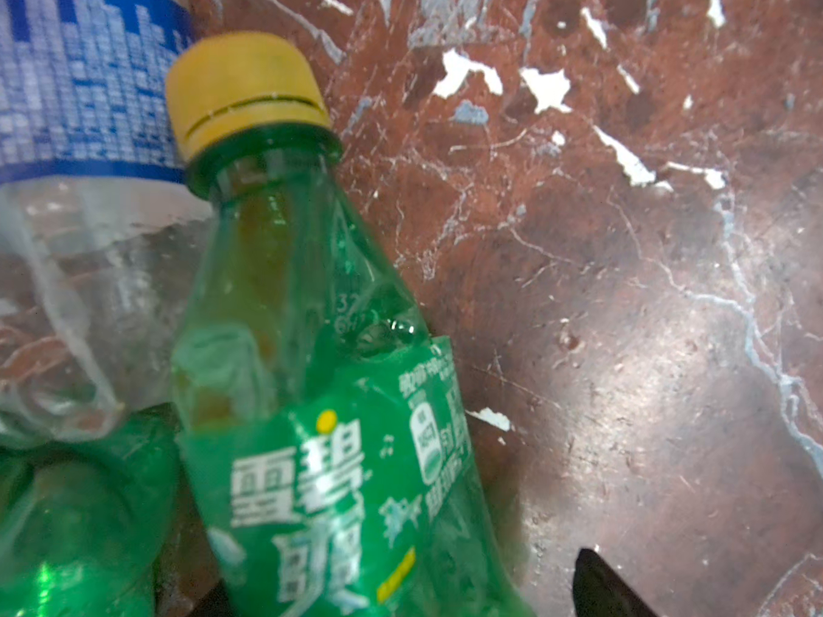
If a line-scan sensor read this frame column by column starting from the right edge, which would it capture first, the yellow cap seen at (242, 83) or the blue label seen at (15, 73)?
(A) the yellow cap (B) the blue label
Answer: A
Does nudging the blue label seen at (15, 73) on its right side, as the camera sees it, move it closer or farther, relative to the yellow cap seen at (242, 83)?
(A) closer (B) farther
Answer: B
